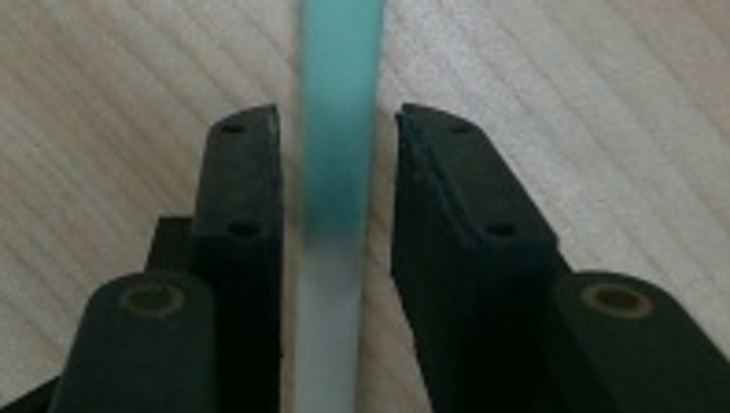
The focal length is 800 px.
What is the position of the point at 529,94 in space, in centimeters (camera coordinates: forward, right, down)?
(12.2, 2.4, -1.7)

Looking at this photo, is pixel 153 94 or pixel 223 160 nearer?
pixel 223 160

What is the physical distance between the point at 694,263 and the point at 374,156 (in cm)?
5.8

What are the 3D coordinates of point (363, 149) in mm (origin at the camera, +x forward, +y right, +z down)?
(99, 0, -7)

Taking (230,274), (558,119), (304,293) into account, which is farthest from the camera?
(558,119)

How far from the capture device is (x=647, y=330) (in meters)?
0.070

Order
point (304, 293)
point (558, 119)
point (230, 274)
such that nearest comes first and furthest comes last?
point (230, 274) → point (304, 293) → point (558, 119)

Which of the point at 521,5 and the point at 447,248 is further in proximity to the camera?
the point at 521,5

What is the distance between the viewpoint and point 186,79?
11.5 cm

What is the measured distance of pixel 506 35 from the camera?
12.0cm

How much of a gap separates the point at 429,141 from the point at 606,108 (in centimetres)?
4.5

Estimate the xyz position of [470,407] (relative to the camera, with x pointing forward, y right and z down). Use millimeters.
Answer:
(80, 10, 19)

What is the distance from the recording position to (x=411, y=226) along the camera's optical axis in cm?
9.2

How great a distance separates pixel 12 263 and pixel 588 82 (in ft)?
0.295

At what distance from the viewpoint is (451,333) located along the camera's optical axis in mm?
80

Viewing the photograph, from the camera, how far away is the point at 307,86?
0.337 feet

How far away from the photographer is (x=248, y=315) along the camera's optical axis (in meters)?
0.075

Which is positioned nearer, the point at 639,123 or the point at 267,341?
the point at 267,341

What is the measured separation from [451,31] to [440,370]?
0.183ft

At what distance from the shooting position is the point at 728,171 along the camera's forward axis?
128 millimetres

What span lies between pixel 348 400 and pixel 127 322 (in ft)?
0.164

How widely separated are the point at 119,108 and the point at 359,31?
0.123 ft

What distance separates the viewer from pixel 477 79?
0.121m
